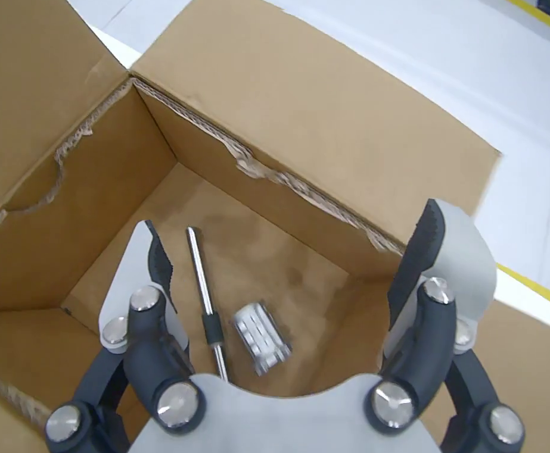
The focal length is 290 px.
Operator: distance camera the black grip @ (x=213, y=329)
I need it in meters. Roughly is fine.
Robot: 0.32 m
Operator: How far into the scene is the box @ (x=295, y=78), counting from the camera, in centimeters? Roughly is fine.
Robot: 23 cm
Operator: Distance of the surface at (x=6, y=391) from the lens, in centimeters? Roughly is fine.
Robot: 19 cm
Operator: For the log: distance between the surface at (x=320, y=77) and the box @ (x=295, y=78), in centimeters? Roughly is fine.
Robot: 2 cm
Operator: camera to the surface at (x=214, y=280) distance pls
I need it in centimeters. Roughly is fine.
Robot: 35 cm
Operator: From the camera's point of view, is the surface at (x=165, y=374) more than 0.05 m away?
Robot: yes
